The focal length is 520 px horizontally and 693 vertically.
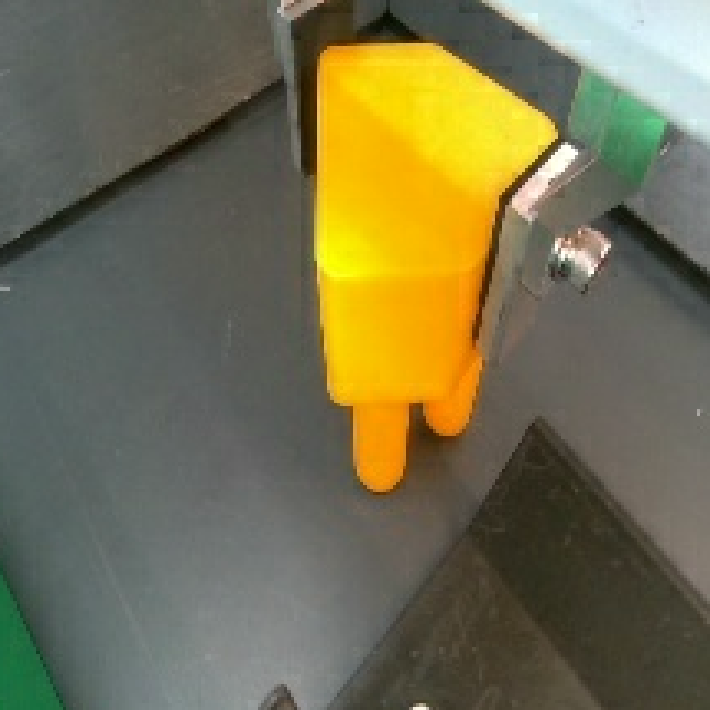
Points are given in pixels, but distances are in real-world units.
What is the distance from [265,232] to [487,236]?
0.495 ft

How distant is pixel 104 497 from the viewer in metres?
0.196

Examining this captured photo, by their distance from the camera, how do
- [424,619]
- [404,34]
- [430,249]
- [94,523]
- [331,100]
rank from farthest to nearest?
1. [404,34]
2. [94,523]
3. [424,619]
4. [331,100]
5. [430,249]

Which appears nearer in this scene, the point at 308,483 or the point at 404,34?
the point at 308,483

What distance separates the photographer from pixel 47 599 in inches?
7.13

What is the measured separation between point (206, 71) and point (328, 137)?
0.543 feet

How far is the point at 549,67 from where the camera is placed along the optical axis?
0.859 feet

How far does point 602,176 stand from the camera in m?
0.103

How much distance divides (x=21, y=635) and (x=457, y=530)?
0.146 metres

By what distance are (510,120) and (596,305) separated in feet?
0.384

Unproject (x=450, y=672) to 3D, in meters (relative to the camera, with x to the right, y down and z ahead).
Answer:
(0.030, 0.075, 0.164)

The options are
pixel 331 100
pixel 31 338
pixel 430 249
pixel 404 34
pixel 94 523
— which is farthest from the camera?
pixel 404 34

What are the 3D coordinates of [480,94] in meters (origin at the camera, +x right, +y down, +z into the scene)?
(0.037, -0.058, 0.149)

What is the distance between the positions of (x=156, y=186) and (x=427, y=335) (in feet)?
0.639

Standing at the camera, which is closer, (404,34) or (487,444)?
(487,444)

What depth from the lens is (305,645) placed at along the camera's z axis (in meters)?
0.174

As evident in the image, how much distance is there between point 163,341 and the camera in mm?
226

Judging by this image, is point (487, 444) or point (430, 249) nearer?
point (430, 249)

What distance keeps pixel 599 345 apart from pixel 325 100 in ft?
0.488

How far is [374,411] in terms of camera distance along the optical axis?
0.511 ft

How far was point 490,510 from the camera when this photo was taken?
0.177 metres

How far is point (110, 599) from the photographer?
181 mm

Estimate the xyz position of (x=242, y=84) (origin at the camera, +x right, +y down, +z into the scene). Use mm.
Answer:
(-62, -112, 282)
